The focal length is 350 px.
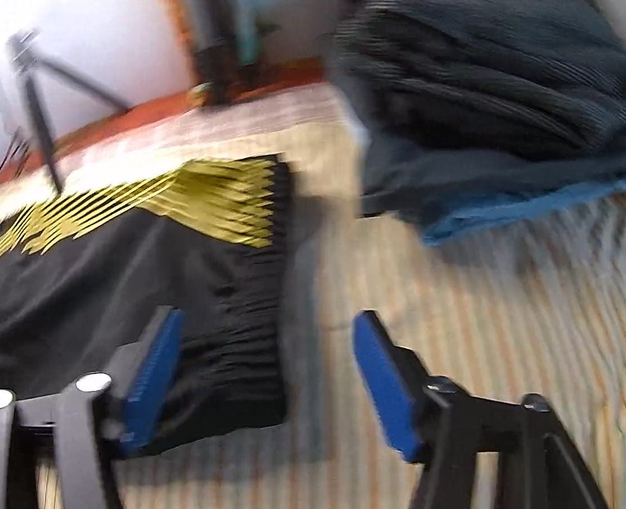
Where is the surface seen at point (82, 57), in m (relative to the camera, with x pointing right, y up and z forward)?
(-0.290, 0.256, 0.320)

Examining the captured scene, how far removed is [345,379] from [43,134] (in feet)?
1.29

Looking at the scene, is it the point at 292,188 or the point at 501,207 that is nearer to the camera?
the point at 501,207

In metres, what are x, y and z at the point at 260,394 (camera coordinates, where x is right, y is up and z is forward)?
(-0.022, -0.063, 0.146)

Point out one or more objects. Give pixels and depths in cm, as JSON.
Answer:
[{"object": "elastic waistband", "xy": [256, 316], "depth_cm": 16.8}]

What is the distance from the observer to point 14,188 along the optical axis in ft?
1.11

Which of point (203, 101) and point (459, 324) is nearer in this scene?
point (459, 324)

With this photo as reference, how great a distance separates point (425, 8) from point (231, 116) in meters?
0.24

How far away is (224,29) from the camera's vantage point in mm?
288

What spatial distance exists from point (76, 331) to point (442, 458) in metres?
0.23

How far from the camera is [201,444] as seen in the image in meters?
0.16

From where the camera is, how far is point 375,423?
0.16m

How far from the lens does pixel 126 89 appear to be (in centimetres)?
37.8

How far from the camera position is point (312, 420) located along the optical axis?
6.46 inches

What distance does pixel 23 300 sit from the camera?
7.94 inches

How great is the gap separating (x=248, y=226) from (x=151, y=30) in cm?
31.8

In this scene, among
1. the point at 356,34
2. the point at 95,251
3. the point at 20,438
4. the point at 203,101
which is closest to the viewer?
the point at 20,438

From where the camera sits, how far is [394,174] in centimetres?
16.5
